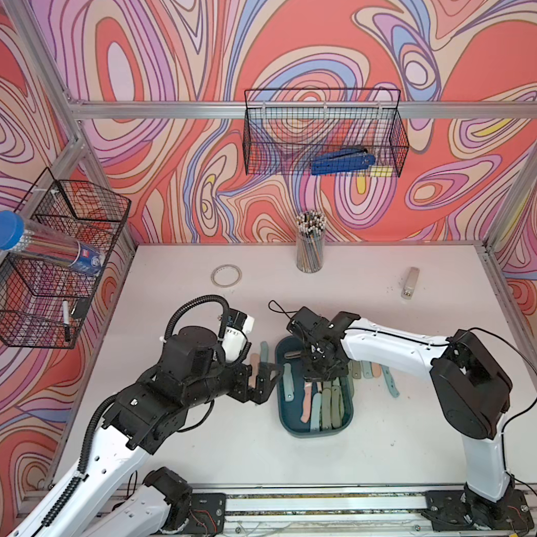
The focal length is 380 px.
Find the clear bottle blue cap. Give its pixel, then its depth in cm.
(7, 230), 63.3 cm
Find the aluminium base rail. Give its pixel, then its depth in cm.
(265, 513), 75.9 cm
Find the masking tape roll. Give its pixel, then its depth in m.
(226, 276), 1.151 m
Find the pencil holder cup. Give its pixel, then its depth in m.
(310, 225), 1.018 m
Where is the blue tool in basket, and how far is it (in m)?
(356, 159), 0.922 m
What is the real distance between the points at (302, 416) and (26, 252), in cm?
64.2
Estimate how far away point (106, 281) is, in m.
1.119
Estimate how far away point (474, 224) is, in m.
1.226
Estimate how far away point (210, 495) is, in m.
0.765
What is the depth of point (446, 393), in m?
0.505
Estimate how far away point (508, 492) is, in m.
0.649
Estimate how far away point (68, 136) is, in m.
0.930
